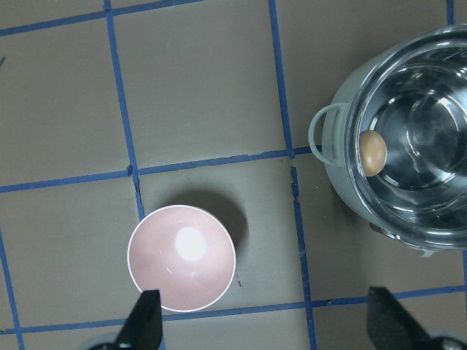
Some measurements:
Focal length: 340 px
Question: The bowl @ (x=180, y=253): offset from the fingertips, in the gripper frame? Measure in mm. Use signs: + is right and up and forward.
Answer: (-100, -102, 352)

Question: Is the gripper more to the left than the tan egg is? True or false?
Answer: True.

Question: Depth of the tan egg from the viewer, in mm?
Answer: 420

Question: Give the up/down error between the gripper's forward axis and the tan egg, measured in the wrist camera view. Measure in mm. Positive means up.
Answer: 66

